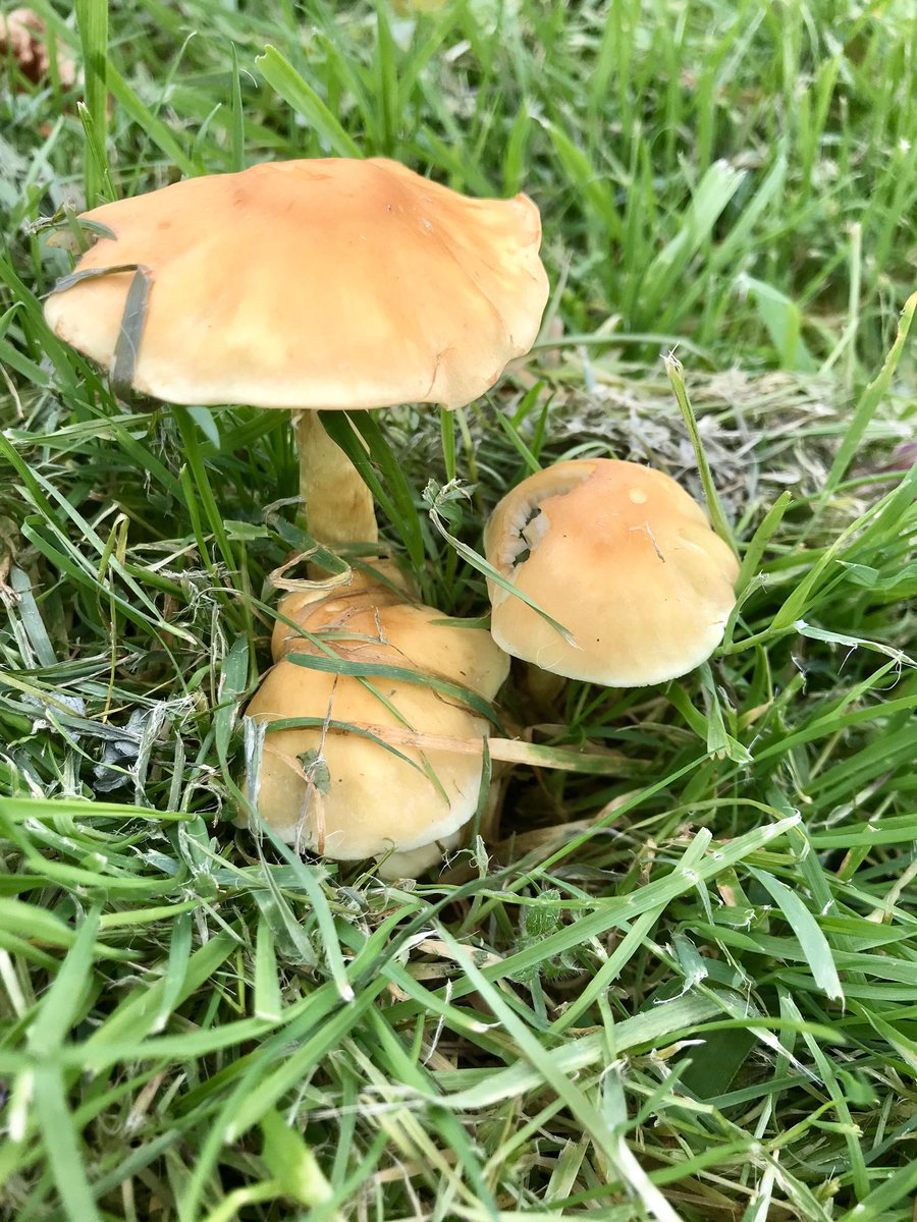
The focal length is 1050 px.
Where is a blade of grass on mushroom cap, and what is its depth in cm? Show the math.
Position in the image: (401, 677)
Edges: (288, 655), (494, 707)
Apparent span = sqrt((494 - 288)^2 + (707 - 655)^2) = 212 px
True span: about 3.4 cm
Distance from the camera = focal length * true span / apparent span = 1050 * 3.4 / 212 = 16.8 cm
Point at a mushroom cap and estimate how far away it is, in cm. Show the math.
Position in the image: (313, 286)
Edges: (53, 293), (544, 286)
Apparent span = sqrt((544 - 53)^2 + (293 - 286)^2) = 491 px
True span: about 6.8 cm
Distance from the camera = focal length * true span / apparent span = 1050 * 6.8 / 491 = 14.5 cm
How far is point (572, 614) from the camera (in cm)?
16.5
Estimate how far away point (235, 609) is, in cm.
18.2
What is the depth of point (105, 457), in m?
0.19
